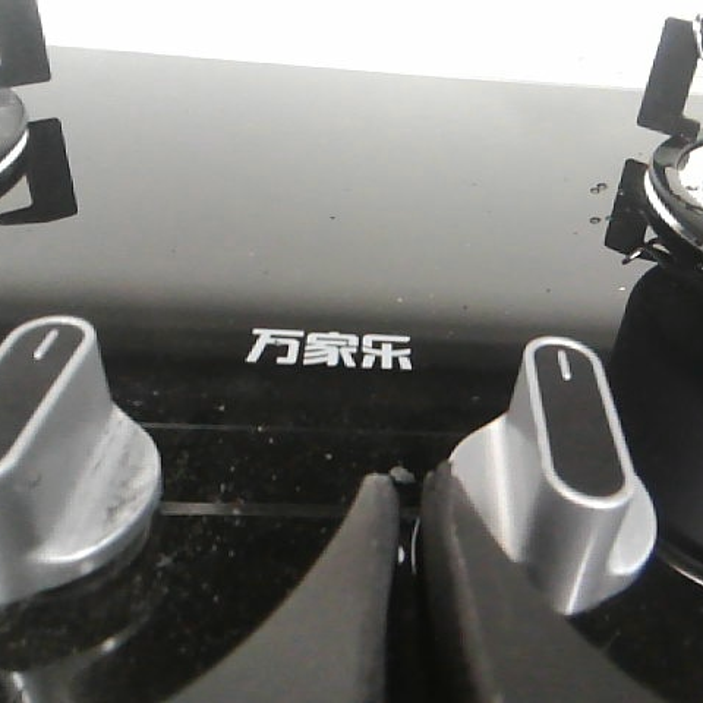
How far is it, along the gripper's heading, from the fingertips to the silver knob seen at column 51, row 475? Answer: 19 millimetres
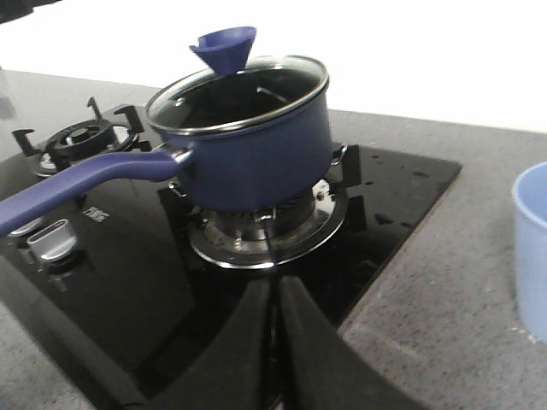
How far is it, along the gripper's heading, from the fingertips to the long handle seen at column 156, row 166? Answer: 206 millimetres
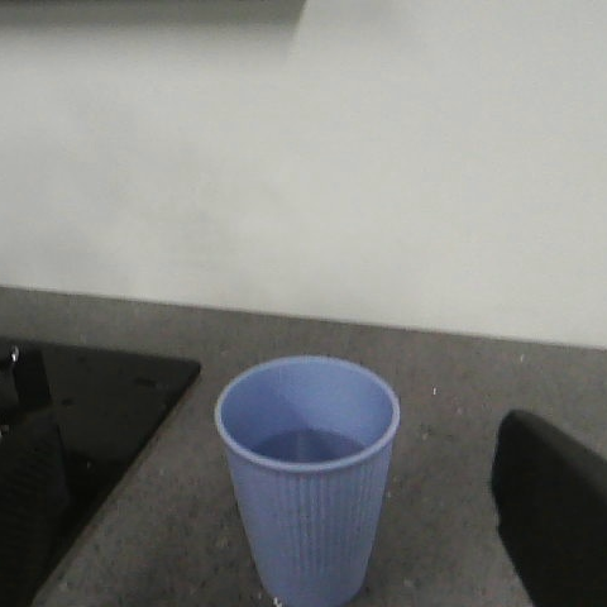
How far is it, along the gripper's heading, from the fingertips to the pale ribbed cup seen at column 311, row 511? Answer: 108 millimetres
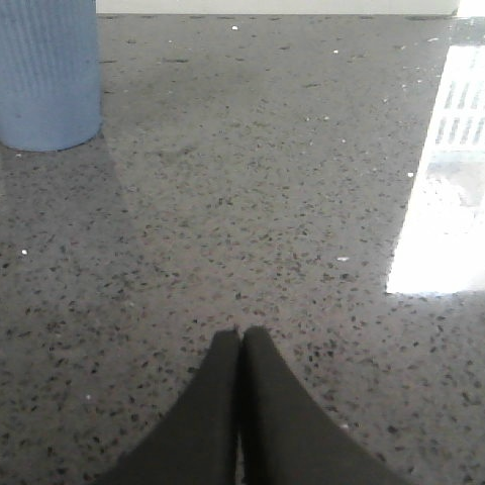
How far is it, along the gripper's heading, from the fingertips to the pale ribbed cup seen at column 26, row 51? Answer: 148 millimetres
